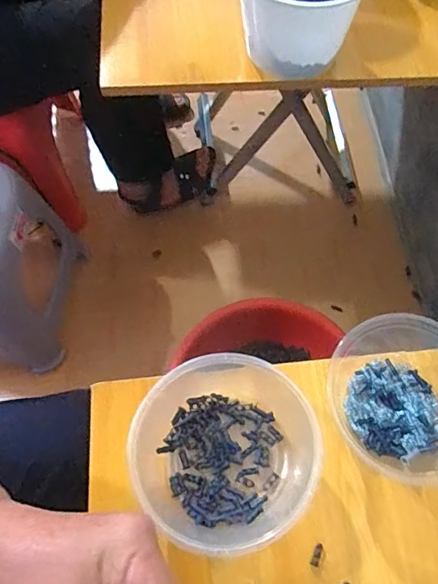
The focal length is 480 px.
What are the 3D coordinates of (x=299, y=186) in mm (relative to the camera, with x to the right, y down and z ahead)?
(201, -259, 1167)

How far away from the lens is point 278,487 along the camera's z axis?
1.294ft

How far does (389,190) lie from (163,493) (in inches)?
40.69

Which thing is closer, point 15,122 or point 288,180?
point 15,122

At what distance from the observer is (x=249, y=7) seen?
0.59 metres

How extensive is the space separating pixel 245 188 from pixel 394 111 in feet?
1.35

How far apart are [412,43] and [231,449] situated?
1.945 ft

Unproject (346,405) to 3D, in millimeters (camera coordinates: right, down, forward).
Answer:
(115, 102, 419)

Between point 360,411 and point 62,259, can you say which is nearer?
point 360,411

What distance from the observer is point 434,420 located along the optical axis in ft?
1.35

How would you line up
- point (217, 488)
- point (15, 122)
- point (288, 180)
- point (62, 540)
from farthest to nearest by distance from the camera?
point (288, 180), point (15, 122), point (217, 488), point (62, 540)

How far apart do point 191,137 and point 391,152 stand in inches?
20.85

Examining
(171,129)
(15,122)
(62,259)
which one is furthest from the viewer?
(171,129)

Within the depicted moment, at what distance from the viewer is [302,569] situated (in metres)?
0.37

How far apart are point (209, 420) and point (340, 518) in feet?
0.45

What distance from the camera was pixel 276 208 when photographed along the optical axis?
1.15 m

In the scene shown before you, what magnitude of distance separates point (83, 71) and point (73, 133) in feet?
1.33

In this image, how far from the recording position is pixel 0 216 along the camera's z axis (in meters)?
0.80

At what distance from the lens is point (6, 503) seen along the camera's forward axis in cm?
25.9

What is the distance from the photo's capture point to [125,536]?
242 mm

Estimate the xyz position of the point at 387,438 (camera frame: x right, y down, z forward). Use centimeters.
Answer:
(14.7, 12.7, 40.2)

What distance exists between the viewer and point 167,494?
0.39 meters

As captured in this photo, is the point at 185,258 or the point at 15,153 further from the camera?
the point at 185,258
